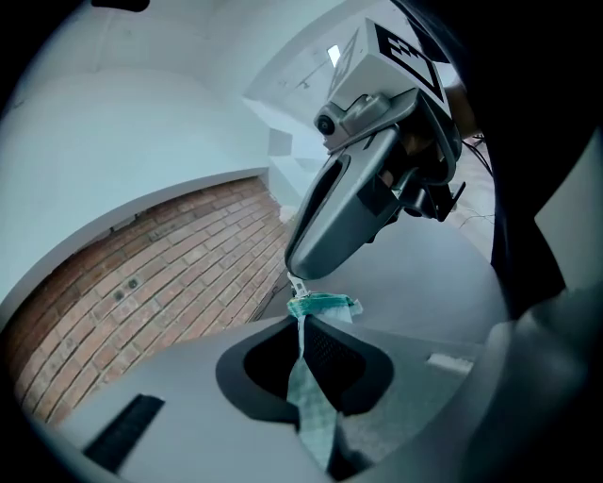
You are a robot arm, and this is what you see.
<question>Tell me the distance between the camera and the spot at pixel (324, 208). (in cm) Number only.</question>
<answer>10</answer>
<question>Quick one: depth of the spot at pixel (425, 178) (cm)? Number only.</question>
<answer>9</answer>
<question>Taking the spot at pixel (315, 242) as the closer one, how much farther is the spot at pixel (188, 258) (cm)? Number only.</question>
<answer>43</answer>
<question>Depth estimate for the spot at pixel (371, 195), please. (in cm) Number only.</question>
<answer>8</answer>
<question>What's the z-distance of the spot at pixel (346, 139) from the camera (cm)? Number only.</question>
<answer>11</answer>
